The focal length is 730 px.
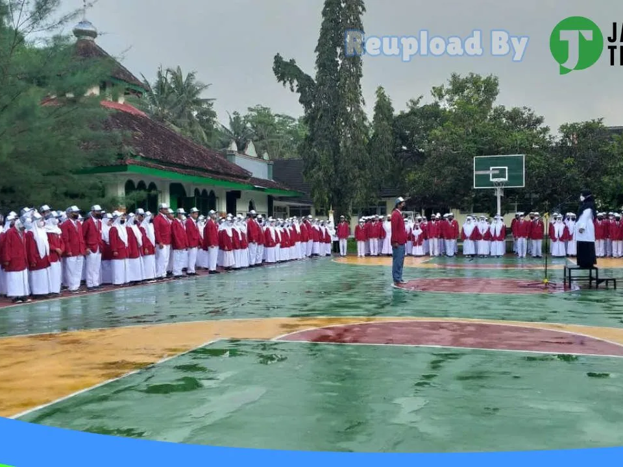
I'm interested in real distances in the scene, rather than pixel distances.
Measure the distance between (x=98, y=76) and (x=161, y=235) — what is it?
17.2ft

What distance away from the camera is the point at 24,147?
17.9 m

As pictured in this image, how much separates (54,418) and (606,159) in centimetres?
3169

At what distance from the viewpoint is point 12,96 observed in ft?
60.0

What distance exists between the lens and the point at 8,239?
14134mm

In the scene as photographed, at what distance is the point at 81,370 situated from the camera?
293 inches

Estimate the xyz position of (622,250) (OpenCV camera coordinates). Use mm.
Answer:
(12481, 664, 29590)

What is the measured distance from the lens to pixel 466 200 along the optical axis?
121 ft

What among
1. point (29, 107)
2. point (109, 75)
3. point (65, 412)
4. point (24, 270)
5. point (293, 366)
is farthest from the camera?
point (109, 75)

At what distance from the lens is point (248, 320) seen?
11.1 meters

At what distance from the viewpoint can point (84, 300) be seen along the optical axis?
14.2 m

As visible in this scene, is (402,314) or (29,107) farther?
(29,107)

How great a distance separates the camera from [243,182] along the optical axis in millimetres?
31760

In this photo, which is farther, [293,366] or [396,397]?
[293,366]

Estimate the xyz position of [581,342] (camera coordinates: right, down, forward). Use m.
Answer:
(3.26, 1.31, 8.90)

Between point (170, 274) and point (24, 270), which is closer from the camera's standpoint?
point (24, 270)

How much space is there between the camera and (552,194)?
33649mm

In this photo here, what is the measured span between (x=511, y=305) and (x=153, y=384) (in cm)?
768

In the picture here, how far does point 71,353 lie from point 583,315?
751cm

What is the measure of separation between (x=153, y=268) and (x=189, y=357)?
10.8 m

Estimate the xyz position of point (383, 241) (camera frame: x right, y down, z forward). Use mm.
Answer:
(3114, 350, 31622)

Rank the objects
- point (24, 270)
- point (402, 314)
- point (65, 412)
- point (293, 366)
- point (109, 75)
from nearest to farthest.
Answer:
point (65, 412) → point (293, 366) → point (402, 314) → point (24, 270) → point (109, 75)

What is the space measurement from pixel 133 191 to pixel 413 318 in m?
15.3
